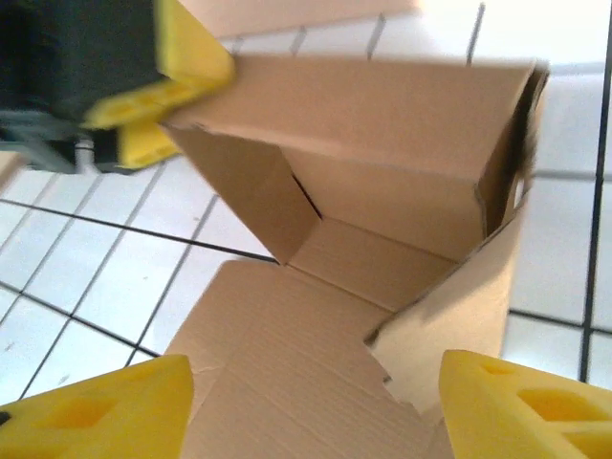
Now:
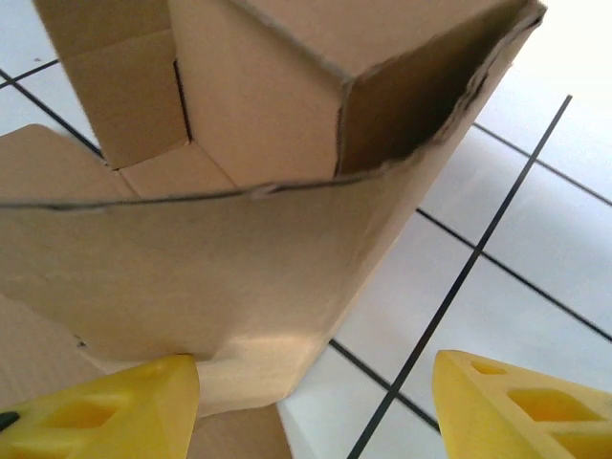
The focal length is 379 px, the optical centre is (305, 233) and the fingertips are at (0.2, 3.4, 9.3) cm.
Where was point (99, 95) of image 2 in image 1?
[262, 222]
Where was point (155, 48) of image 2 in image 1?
[280, 174]
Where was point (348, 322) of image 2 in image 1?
[515, 290]
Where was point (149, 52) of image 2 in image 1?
[278, 178]
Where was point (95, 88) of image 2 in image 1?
[258, 222]
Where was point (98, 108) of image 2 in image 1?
[264, 230]
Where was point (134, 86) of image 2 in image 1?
[278, 205]
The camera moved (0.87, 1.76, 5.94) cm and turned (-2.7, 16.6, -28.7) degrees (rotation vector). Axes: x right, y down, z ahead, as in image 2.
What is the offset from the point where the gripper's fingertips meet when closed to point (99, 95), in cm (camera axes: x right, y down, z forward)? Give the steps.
Match in image 1: (262, 222)
Lens distortion: small
Corrected for the turn = (262, 222) rotated by (2.7, -16.6, 28.7) degrees = (165, 154)
Disparity in x = 165 − 99 = 66 px
Pixels from centre = 165 − 305 = -140 px
Depth = (focal length × move right − pixels from centre × move ahead) ÷ disparity = (379 × 0.87 − (-140) × 5.94) ÷ 66 = (329.73 − (-831.6)) ÷ 66 = 1161.33 ÷ 66 = 17.6 cm
Right of the camera ≈ -9.7 cm
Down from the camera ≈ -6.5 cm
Offset = (right, down, depth) − fingertips = (-9.7, -6.5, 17.6) − (0.2, 3.4, 9.3) = (-9.9, -9.9, 8.3) cm
Would closing now pinch that exact spot? no
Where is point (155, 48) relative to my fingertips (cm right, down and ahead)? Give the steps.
Match in image 1: (280, 174)
Lens distortion: small
Corrected for the turn = (280, 174) rotated by (2.7, -16.6, 28.7) degrees = (207, 120)
Disparity in y = 120 − 48 = 72 px
Pixels from centre = 120 − 233 = -113 px
Depth = (focal length × move down − pixels from centre × move ahead) ÷ disparity = (379 × 1.76 − (-113) × 5.94) ÷ 72 = (667.04 − (-671.22)) ÷ 72 = 1338.26 ÷ 72 = 18.6 cm
Right of the camera ≈ -7.5 cm
Down from the camera ≈ -9.2 cm
Offset = (right, down, depth) − fingertips = (-7.5, -9.2, 18.6) − (0.2, 3.4, 9.3) = (-7.7, -12.6, 9.3) cm
Would closing now pinch that exact spot? no
